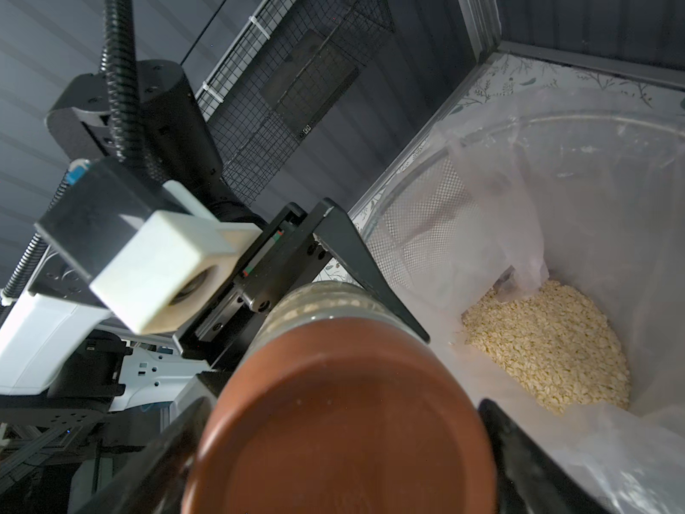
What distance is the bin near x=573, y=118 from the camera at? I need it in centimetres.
Approx. 19.0 cm.
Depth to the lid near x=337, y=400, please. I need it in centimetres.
Approx. 6.8 cm.
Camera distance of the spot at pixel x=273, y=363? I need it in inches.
Approx. 2.8 in.
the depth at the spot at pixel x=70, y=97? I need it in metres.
Approx. 0.151 m.
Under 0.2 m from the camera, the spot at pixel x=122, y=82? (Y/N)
Y.
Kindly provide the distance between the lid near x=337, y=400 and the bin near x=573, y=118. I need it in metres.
Approx. 0.232 m.
